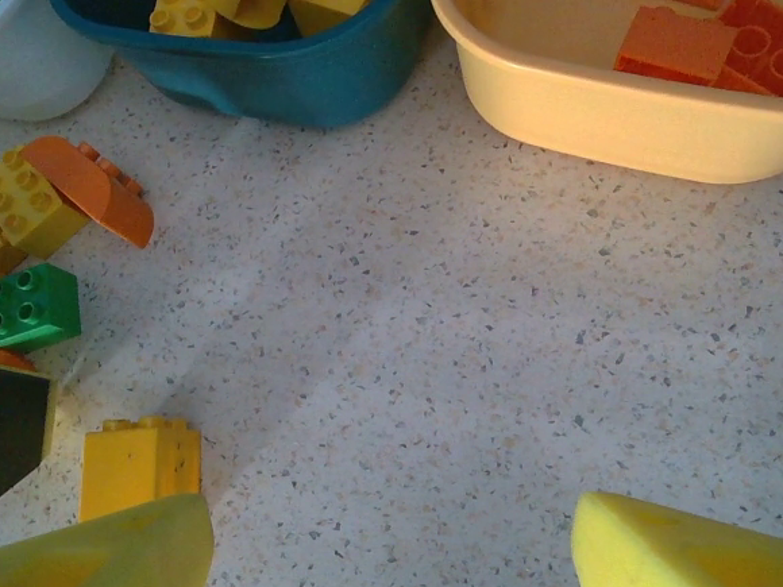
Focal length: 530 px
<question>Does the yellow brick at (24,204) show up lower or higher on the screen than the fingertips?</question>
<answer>higher</answer>
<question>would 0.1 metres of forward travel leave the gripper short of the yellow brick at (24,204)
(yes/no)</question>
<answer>yes</answer>
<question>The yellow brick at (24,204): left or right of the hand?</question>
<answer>left</answer>
